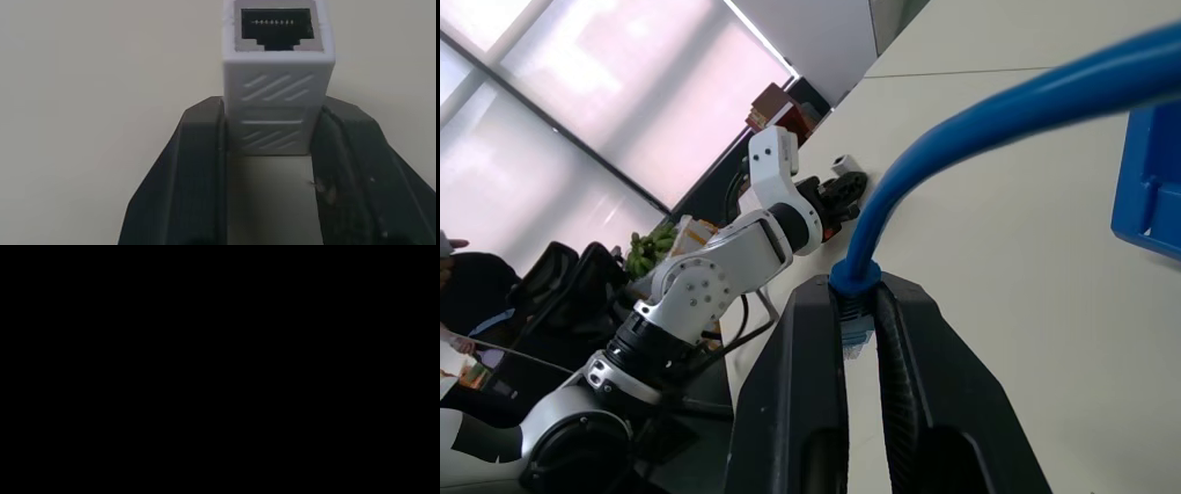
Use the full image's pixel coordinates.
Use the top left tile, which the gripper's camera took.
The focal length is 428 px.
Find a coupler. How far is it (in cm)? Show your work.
Location: (275, 71)
Endpoints: (224, 75), (330, 75)
Size in pixels = 330 − 224 = 106 px
Physical size ≈ 1.9 cm
Distance from the camera = focal length × physical size ÷ size in pixels = 428 × 1.9 ÷ 106 = 7.7 cm
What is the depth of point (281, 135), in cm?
9.0
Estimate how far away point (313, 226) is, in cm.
8.7
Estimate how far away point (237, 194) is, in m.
0.09
